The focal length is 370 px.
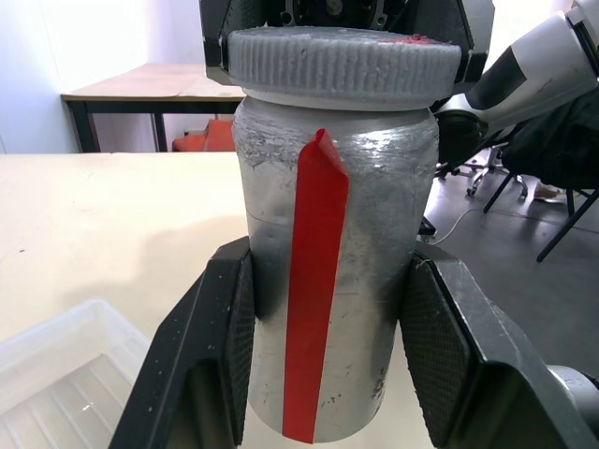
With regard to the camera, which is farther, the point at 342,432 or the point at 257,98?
the point at 342,432

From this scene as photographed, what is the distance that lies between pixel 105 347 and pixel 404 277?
0.295m

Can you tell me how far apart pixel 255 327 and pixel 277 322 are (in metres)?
0.012

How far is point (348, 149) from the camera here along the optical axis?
0.065 m

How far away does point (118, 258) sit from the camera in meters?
0.416

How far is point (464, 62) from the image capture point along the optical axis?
68 millimetres

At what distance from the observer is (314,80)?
0.061 m

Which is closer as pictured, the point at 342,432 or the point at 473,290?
the point at 473,290

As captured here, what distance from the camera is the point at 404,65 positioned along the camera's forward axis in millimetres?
61

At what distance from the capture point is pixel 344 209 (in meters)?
0.069

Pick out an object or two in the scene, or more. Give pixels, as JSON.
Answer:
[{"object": "clear plastic box", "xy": [56, 373]}]

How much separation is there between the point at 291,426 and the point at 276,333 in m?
0.029

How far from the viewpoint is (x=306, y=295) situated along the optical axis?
0.079 m

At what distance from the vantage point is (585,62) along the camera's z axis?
27.0 centimetres

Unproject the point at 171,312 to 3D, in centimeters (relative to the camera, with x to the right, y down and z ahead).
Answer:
(-2.4, 1.6, 6.8)

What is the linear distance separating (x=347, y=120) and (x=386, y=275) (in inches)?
1.33

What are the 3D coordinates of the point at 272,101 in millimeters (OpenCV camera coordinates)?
(-5, -22, 67)

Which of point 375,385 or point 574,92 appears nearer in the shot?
point 375,385
